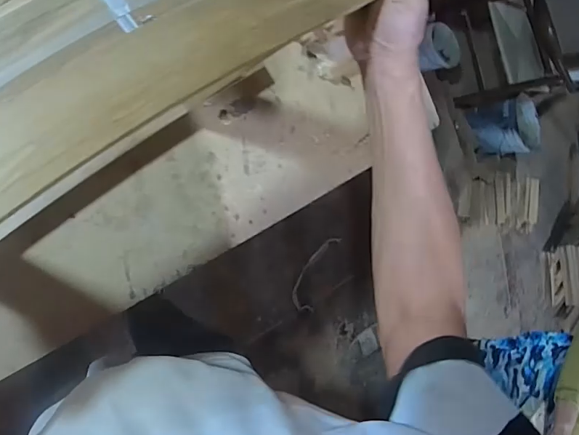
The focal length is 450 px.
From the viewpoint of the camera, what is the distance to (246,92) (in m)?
0.586

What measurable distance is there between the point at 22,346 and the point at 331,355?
1359 mm

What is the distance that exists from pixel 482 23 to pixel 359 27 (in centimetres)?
242.9

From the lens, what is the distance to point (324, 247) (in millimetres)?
1532

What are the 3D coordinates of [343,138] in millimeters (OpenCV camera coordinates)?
(85, -117, 664)

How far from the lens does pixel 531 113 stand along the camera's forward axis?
207.7 centimetres

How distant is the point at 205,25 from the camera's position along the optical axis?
0.755 ft

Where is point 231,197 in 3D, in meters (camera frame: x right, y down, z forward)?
(-0.073, -0.025, 0.568)

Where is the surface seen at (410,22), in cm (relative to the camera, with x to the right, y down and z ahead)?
(10.4, -15.2, 32.3)

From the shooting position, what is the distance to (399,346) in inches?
14.22

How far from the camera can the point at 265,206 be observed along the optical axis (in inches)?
23.31

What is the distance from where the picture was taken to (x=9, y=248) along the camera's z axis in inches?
16.62

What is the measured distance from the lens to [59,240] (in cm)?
45.5

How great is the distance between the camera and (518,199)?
6.765 ft
